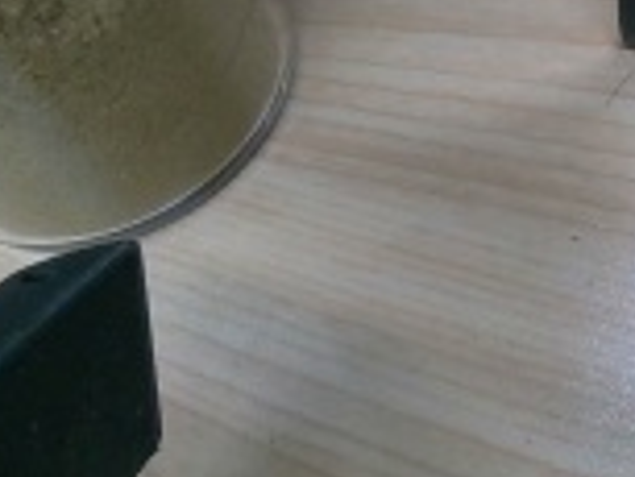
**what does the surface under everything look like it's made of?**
it looks like pale wood, or something with a wood finish.

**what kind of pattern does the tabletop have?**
it has streaky grain lines running across it.

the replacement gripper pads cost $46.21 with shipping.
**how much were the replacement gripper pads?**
they were $46.21 with shipping.

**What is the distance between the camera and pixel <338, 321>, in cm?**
About 10.4 centimeters.

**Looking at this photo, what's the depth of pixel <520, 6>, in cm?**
Pixel <520, 6> sits about 11.8 centimeters away.

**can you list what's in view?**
there's a round container with a thin rim, a light tabletop, and dark gripper parts at the edges.

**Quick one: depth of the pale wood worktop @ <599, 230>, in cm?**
It's about 9.9 centimeters away.

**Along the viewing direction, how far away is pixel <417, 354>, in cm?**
About 9.9 centimeters.

